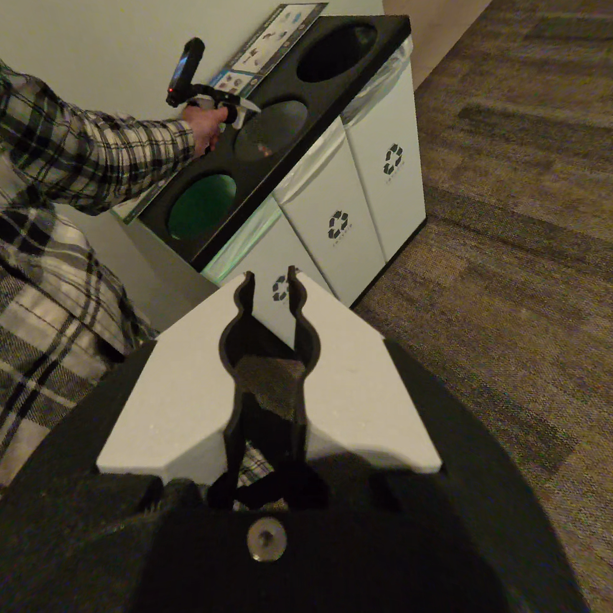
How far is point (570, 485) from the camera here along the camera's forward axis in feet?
3.126

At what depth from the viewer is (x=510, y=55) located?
5.388ft

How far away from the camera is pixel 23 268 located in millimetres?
183

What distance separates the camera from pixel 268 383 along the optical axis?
4.451ft

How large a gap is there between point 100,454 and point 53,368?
0.553ft

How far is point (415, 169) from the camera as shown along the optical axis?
116.1 centimetres

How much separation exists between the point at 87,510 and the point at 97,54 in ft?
3.688

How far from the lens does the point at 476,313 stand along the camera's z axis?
3.977ft

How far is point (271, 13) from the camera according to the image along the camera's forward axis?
3.460ft

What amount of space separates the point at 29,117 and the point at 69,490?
0.487 metres

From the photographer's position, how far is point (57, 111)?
391 millimetres

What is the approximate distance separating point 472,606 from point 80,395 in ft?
0.739

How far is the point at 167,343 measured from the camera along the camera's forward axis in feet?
0.288

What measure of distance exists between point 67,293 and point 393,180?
106.6 centimetres

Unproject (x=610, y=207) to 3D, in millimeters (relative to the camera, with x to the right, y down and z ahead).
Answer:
(977, -321, 1219)

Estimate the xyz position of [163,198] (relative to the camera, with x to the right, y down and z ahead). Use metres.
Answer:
(-0.386, -0.286, 0.854)

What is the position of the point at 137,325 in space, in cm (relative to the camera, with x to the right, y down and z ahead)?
(-14.5, 1.6, 27.1)

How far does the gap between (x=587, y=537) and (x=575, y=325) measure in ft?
1.825
